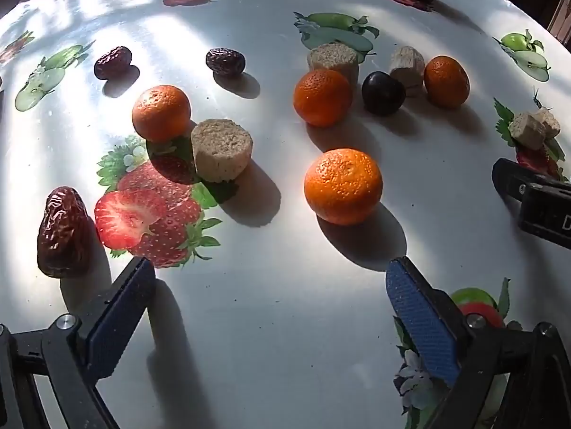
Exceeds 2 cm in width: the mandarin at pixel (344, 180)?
yes
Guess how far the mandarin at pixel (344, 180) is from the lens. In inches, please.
4.4 in
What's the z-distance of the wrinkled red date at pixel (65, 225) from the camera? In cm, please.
10.1 cm
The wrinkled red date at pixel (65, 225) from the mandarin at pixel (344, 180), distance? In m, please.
0.119 m
